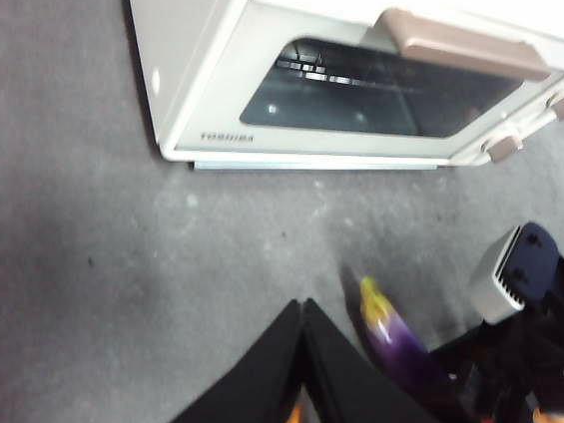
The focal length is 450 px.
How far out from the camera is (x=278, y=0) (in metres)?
0.215

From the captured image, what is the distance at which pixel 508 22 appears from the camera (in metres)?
0.270

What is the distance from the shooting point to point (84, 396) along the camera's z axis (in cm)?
26.6

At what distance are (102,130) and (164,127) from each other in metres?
0.063

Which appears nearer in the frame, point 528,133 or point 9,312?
point 9,312

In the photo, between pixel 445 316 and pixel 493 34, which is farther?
pixel 445 316

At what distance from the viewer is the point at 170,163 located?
361mm

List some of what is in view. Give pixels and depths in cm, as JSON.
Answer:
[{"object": "eggplant", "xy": [390, 326], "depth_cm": 33.0}]

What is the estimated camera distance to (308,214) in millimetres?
398

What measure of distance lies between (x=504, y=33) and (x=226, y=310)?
0.261 m

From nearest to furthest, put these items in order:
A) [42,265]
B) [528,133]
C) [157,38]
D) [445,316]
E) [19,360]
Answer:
1. [19,360]
2. [42,265]
3. [157,38]
4. [445,316]
5. [528,133]

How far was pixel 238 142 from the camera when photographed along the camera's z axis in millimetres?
338

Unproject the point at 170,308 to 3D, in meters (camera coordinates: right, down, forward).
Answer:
(-0.075, 0.065, 0.309)

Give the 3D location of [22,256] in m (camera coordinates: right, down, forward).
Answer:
(-0.157, 0.027, 0.285)

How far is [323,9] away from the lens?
22.7 centimetres

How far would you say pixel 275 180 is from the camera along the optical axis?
0.400 metres

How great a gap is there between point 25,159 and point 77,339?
0.416ft

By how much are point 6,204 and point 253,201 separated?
17.1 centimetres
